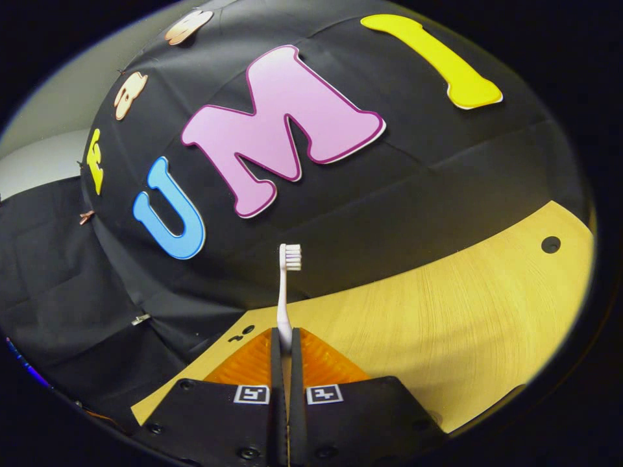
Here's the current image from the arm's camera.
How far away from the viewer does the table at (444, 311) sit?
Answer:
10.5 in or so.
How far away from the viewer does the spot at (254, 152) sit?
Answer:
14.2 in or so.
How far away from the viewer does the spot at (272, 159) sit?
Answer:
14.3 in or so.
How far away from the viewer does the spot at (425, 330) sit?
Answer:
10.2 in or so.
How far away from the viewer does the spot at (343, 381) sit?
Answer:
2.8 in or so.
